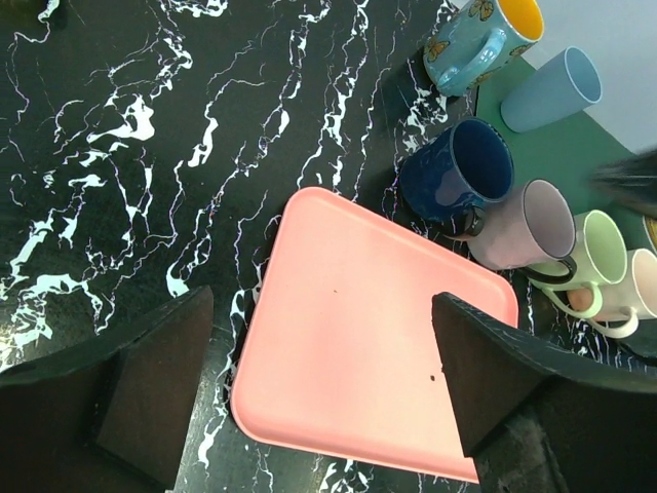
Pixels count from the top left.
Q1. I'm wondering whether the blue mug seen at x=464, y=185 is less wide than 5.3 inches.
(A) Yes
(B) No
A1. A

Q2. How wide is the lilac mug seen at x=528, y=230 where the fingers would close on it?
(A) 4 inches
(B) 7 inches
A2. A

